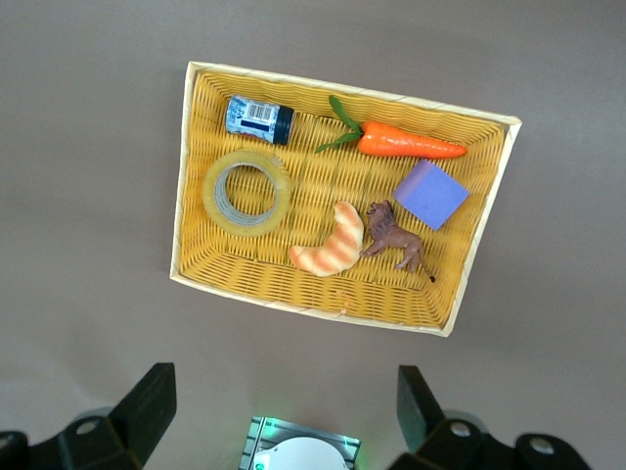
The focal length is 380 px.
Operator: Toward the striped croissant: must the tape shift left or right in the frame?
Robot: Right.
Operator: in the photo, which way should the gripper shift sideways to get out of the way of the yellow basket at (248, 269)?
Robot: Right.
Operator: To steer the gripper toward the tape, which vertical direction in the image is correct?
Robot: Up.
